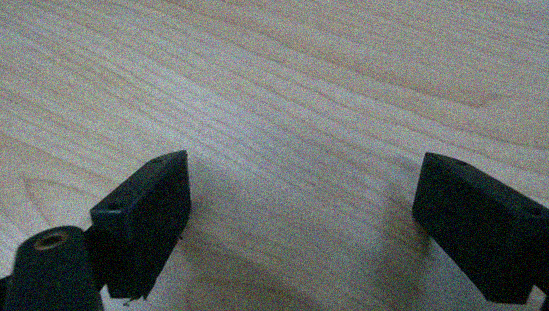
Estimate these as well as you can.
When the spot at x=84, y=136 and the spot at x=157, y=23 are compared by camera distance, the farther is the spot at x=157, y=23.
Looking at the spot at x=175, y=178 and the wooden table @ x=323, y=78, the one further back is the wooden table @ x=323, y=78.
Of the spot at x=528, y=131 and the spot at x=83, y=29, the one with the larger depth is the spot at x=83, y=29.
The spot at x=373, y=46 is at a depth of 14.0 centimeters.
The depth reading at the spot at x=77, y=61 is 13.8 centimeters.
